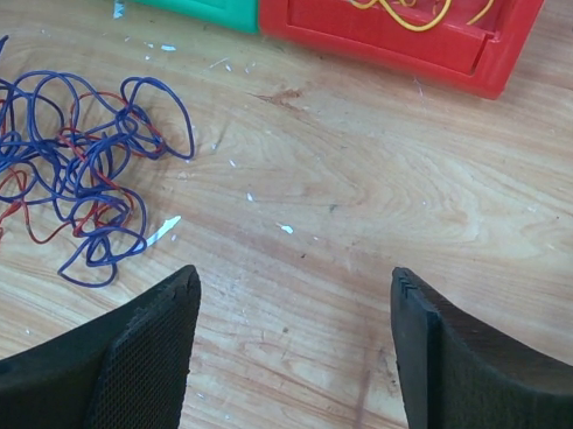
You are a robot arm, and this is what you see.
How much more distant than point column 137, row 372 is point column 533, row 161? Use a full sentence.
Behind point column 137, row 372, at a greater camera distance, sits point column 533, row 161, by 0.145 m.
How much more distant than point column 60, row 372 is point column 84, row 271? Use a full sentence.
Behind point column 60, row 372, at a greater camera distance, sits point column 84, row 271, by 0.201 m.
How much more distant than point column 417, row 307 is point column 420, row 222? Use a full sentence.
Behind point column 417, row 307, at a greater camera distance, sits point column 420, row 222, by 0.139 m.
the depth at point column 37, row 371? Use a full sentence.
Point column 37, row 371 sits 0.076 m from the camera.
